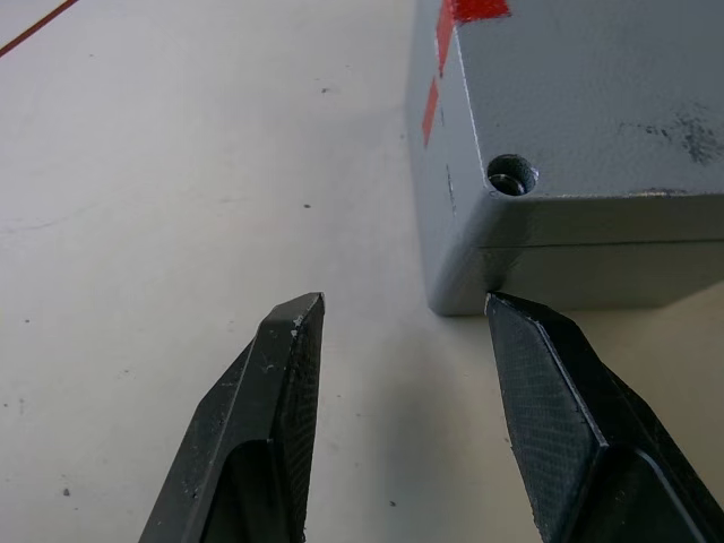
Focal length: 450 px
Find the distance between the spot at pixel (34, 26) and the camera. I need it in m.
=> 0.158 m.
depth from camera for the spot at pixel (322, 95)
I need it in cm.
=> 14.5 cm.
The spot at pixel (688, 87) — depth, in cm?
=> 7.3 cm.
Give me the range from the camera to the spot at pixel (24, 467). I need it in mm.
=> 100 mm.
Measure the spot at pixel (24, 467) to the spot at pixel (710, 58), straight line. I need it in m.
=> 0.162 m.
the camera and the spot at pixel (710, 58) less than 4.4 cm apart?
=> No.
